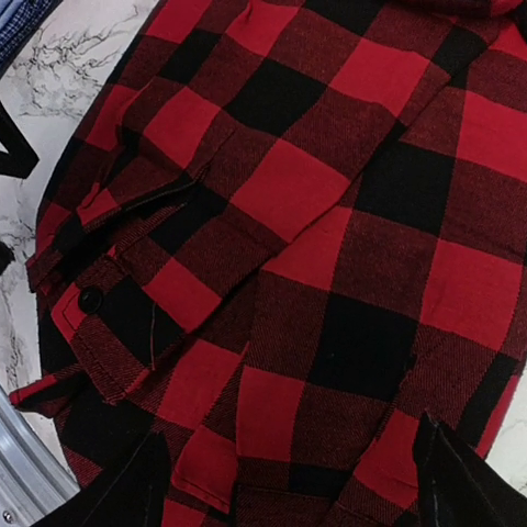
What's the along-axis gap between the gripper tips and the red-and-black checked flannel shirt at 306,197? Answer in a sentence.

Only counting the approach direction, the red-and-black checked flannel shirt at 306,197 is forward of the fingertip plane by 9.1 centimeters.

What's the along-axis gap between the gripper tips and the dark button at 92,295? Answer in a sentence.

Only counting the approach direction, the dark button at 92,295 is forward of the fingertip plane by 6.7 centimeters.

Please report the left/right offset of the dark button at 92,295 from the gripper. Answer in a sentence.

With respect to the gripper tips, the lateral displacement of the dark button at 92,295 is 8.2 centimeters to the left.

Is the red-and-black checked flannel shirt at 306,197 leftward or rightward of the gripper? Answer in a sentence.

With respect to the fingers, the red-and-black checked flannel shirt at 306,197 is located on the right.

